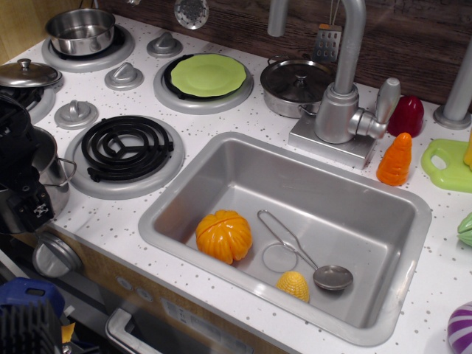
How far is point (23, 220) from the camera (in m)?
0.361
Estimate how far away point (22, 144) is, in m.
0.354
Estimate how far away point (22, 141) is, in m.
0.353
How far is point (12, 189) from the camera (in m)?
0.339
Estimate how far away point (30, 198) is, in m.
0.344
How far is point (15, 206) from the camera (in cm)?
34.7
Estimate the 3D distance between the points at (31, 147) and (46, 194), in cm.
3.9
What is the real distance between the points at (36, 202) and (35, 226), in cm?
4.8
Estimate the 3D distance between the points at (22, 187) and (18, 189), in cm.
0.3
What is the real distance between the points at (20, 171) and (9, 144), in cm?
2.2
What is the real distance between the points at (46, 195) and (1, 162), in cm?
4.2
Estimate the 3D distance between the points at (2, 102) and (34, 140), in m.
0.038
